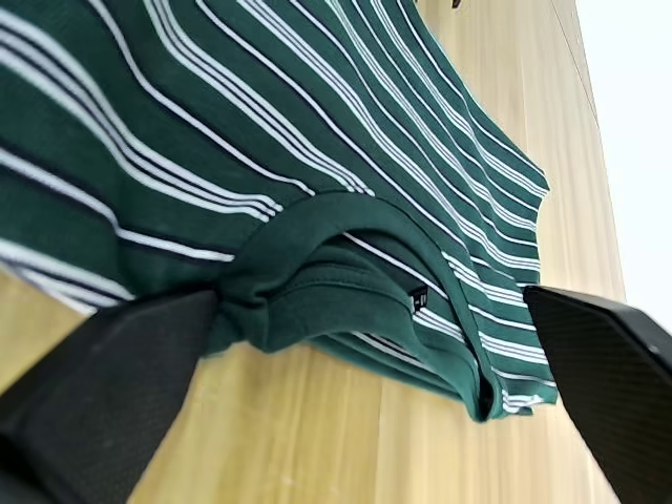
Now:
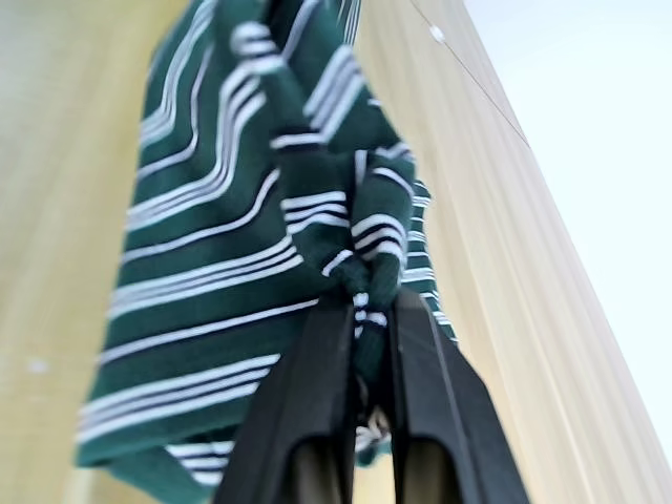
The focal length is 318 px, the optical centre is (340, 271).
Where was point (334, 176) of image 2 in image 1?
moved
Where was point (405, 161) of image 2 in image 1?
moved
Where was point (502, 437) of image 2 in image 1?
on the gripper
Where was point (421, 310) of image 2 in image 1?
on the gripper
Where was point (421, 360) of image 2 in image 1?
on the gripper
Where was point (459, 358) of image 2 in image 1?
on the gripper
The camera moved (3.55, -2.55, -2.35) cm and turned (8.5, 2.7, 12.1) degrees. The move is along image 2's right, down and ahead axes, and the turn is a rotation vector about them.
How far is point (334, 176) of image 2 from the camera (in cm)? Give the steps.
Match in image 1: it moved, so can't triangulate
Depth ≈ 9.3 cm
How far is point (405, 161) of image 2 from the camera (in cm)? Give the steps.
Match in image 1: it moved, so can't triangulate
Depth ≈ 10.0 cm
